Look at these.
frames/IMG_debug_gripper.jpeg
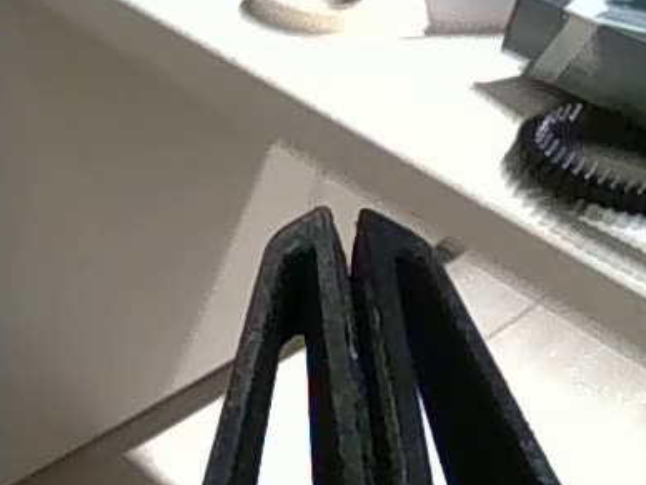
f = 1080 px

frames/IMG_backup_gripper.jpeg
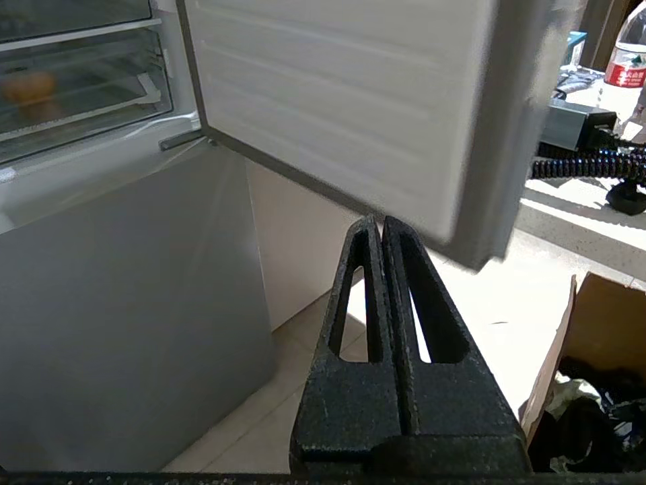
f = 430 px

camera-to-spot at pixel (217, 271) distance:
34.4 inches
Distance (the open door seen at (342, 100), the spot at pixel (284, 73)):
3.9 inches
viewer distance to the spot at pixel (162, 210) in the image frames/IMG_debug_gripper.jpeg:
45.5 inches
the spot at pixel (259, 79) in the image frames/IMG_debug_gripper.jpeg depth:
25.8 inches
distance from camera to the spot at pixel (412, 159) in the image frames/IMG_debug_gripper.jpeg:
23.7 inches
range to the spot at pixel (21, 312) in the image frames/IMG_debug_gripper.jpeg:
42.1 inches
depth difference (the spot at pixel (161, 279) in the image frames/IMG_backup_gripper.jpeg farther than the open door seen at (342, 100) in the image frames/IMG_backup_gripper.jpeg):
11.4 inches
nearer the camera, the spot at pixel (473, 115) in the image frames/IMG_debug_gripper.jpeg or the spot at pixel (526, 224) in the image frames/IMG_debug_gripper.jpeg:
the spot at pixel (526, 224) in the image frames/IMG_debug_gripper.jpeg
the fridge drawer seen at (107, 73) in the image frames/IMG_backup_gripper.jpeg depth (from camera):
26.6 inches
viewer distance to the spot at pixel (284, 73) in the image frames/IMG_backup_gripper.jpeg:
21.4 inches
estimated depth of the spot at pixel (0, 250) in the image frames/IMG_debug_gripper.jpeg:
39.5 inches
